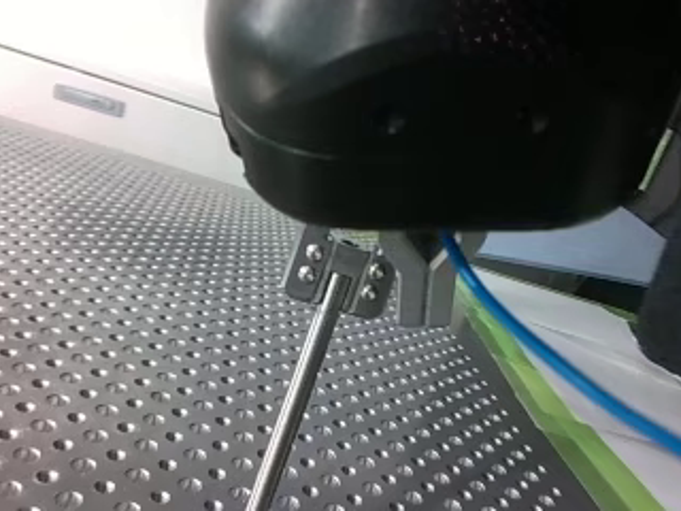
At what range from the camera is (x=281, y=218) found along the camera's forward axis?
74.1cm

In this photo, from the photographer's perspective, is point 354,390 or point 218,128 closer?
point 354,390

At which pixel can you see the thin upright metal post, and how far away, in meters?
[292, 405], 0.201 meters

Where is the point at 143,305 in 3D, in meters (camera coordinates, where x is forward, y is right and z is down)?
(0.402, -0.120, 0.031)

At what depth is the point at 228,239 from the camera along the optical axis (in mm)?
594

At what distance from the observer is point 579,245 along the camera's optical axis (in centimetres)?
101.2

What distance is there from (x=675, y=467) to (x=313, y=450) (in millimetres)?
276

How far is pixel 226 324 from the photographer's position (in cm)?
41.0

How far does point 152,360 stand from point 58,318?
0.059m

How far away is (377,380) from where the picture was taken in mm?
401

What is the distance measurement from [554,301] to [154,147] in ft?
2.643

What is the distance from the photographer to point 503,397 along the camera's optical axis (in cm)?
44.1

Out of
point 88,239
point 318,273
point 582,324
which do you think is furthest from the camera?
point 582,324

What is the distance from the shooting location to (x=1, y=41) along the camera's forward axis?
1185mm

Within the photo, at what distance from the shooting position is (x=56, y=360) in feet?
1.026

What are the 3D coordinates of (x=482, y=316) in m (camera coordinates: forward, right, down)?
(0.623, 0.138, 0.059)

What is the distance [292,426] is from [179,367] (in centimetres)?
15.3

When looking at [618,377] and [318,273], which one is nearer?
[318,273]
